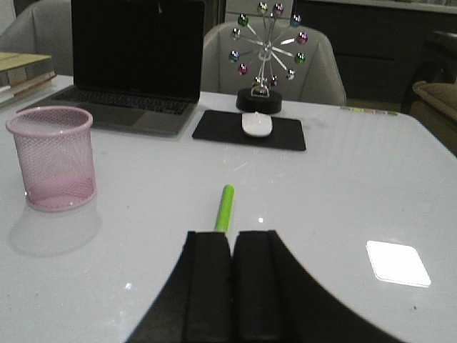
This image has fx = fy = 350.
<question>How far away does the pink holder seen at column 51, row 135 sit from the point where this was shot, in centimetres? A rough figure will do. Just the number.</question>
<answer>37</answer>
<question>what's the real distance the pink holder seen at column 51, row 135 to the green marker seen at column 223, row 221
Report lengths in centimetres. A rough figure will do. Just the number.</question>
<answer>21</answer>
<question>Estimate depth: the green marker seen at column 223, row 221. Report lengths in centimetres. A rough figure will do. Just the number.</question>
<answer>41</answer>
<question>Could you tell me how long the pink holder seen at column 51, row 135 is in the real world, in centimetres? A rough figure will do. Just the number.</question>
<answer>13</answer>
